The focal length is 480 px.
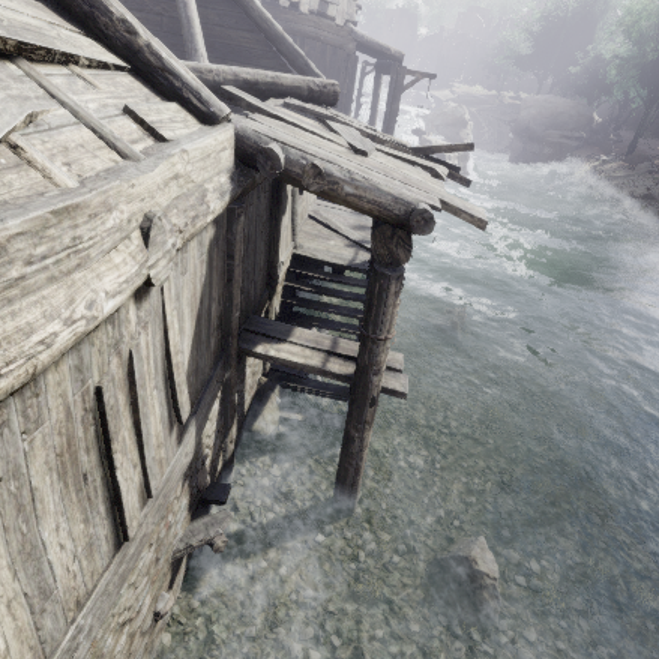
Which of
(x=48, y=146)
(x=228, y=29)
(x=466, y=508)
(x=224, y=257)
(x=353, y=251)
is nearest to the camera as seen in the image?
(x=48, y=146)

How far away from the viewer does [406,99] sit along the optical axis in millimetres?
73480

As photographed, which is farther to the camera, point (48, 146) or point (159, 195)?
point (159, 195)

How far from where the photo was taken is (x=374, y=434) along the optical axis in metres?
10.0

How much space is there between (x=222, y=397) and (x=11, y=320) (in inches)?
192

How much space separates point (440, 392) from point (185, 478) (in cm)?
764

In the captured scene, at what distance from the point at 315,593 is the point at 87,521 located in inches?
175

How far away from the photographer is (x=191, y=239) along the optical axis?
471 centimetres

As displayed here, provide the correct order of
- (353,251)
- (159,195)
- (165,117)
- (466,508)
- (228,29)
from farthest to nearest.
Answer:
(228,29) → (353,251) → (466,508) → (165,117) → (159,195)

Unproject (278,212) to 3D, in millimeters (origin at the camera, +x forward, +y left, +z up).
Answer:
(8330, 890, 1971)

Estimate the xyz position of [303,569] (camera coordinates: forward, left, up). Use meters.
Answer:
(7.05, 0.40, -3.66)

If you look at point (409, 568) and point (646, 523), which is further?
point (646, 523)

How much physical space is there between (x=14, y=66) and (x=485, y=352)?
12.8 meters

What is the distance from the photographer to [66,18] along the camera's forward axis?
15.9ft

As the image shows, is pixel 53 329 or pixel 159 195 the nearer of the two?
pixel 53 329

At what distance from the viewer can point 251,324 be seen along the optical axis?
25.0 ft

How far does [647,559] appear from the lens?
8497 millimetres

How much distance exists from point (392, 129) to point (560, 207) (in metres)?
14.9

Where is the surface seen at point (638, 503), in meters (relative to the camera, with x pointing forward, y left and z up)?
(9.69, -6.23, -3.55)

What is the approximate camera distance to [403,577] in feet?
24.1

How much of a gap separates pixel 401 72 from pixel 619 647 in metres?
19.0

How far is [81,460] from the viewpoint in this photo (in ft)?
10.6

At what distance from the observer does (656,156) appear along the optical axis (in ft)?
131
